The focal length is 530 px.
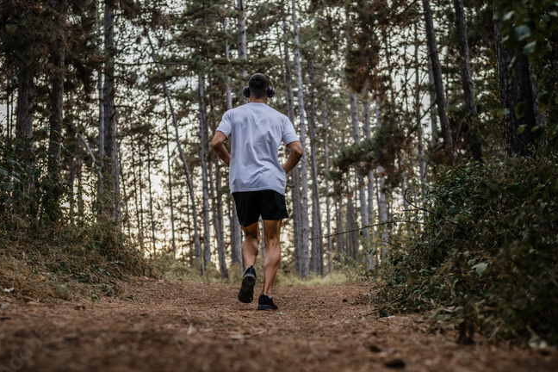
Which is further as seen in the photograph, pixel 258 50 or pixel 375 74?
pixel 258 50

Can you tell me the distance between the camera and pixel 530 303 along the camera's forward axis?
8.69 ft

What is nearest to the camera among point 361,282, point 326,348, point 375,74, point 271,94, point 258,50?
point 326,348

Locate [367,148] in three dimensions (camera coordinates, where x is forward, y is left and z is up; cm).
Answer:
(1463, -242, 103)

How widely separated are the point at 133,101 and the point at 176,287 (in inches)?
664

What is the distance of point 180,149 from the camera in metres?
20.6

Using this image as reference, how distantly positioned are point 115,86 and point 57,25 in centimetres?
782

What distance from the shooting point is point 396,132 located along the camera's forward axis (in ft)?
46.8

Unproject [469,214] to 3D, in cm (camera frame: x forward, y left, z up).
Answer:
(471, -168, -25)

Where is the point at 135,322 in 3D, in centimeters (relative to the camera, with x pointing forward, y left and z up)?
(318, 87, -82)

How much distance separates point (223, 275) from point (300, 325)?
1238cm

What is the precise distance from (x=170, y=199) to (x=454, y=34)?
2902 cm

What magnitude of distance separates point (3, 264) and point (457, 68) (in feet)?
48.4

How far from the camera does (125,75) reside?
646 inches

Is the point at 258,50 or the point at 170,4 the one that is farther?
the point at 258,50

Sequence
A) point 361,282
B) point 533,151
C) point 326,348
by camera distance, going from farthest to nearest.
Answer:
point 361,282, point 533,151, point 326,348

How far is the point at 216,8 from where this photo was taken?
62.2 feet

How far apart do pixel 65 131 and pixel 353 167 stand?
376 inches

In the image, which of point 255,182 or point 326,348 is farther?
point 255,182

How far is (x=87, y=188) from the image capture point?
867cm

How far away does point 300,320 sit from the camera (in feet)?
13.6

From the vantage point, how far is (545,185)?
3.82 meters

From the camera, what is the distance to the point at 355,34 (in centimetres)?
1445
